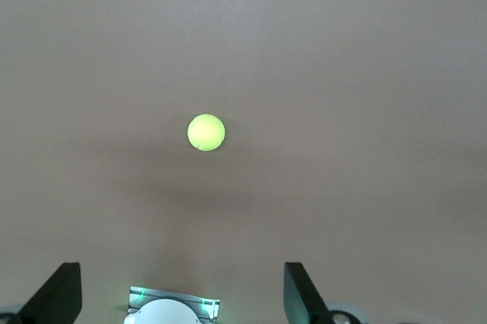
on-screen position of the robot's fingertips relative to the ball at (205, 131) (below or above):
below
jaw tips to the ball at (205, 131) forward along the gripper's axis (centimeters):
44.0
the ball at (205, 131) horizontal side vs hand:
right
